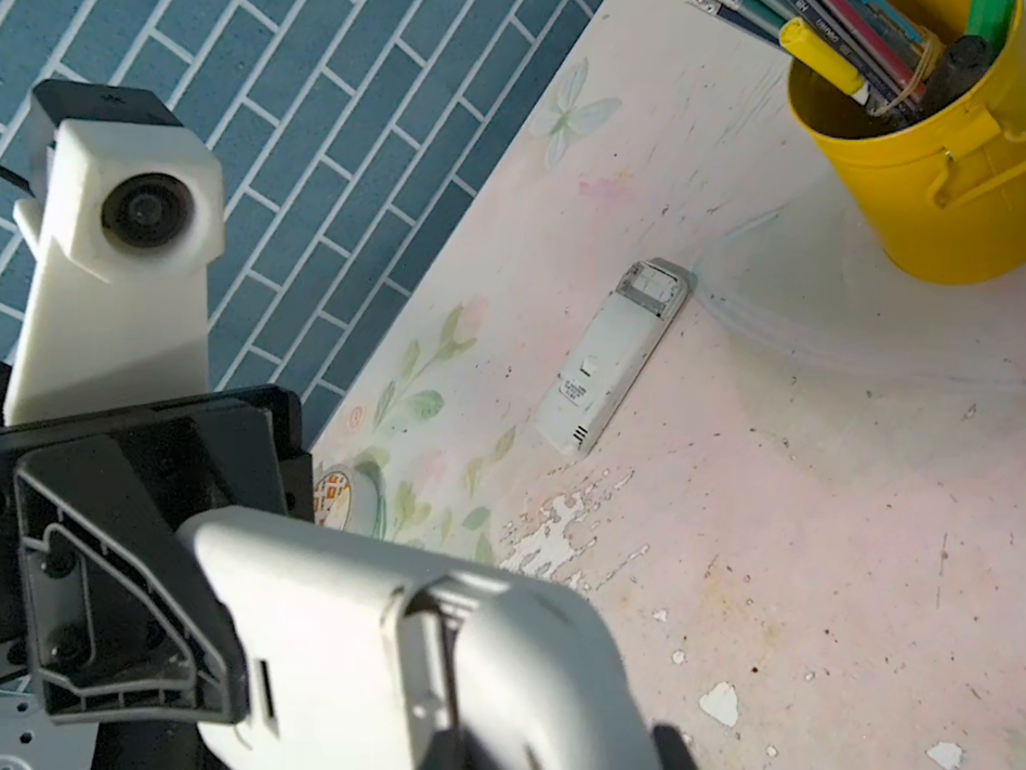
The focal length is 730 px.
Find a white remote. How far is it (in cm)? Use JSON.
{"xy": [613, 353], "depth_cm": 49.0}
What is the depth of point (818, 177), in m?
0.455
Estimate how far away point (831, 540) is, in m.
0.359
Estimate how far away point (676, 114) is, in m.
0.573
